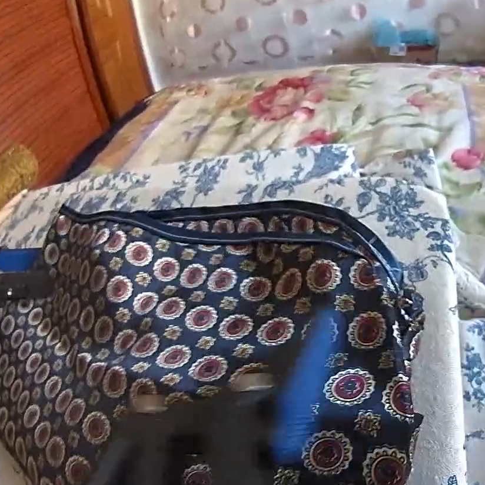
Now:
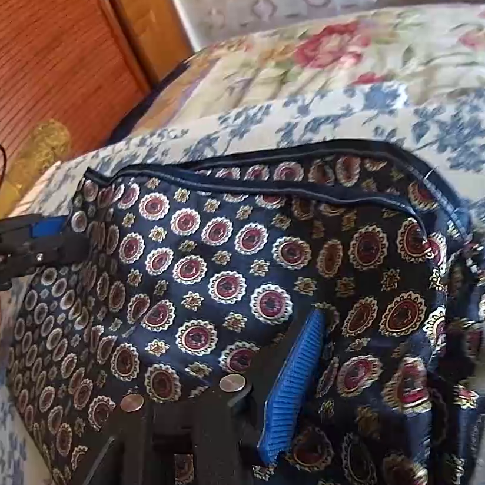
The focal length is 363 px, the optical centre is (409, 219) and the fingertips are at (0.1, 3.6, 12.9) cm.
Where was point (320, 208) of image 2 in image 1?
[280, 248]
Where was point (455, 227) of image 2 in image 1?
[392, 282]
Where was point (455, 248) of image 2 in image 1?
[392, 298]
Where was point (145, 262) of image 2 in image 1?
[133, 303]
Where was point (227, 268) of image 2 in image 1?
[201, 304]
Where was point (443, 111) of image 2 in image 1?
[384, 183]
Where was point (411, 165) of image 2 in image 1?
[356, 230]
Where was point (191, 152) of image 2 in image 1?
[159, 202]
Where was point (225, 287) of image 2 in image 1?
[200, 319]
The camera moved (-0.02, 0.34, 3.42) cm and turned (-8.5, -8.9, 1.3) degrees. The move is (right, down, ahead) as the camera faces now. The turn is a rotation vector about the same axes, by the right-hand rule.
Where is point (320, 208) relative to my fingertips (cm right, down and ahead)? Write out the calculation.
Match in image 1: (280, 248)
Lens distortion: too large to triangulate
Depth by eye ~ 15.3 cm
Right of the camera ~ -3.9 cm
Down from the camera ~ -0.5 cm
Offset = (right, down, depth) - fingertips = (-3.9, -0.5, 15.3) - (0.1, 3.6, 12.9) = (-4.0, -4.1, 2.4) cm
Between the fingers? no
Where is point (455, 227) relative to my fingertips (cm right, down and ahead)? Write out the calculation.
Match in image 1: (392, 282)
Lens distortion: small
With the camera's turn undone = (392, 282) rotated by (8.5, 8.9, -1.3) degrees = (449, 227)
Parallax in x = 449 - 455 = -6 px, too small to triangulate
Depth by eye ~ 13.3 cm
Right of the camera = (x - centre x) * depth / focal length = (455 - 409) * 13.3 / 363 = 1.7 cm
Down from the camera = (y - centre y) * depth / focal length = (227 - 219) * 13.3 / 363 = 0.3 cm
Offset = (right, down, depth) - fingertips = (1.7, 0.3, 13.3) - (0.1, 3.6, 12.9) = (1.6, -3.3, 0.4) cm
Between the fingers? no
